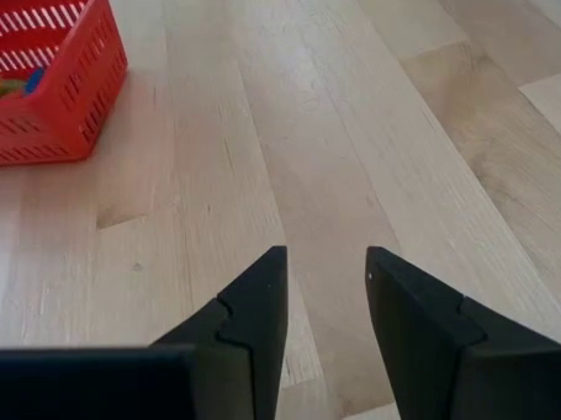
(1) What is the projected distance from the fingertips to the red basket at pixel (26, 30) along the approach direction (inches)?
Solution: Looks like 7.3 in.
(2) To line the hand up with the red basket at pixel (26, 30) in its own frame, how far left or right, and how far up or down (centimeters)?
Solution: It's 18.7 cm to the left and 6.7 cm up in the gripper's frame.
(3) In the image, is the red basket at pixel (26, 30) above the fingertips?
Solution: Yes.
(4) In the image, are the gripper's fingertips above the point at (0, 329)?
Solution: Yes.
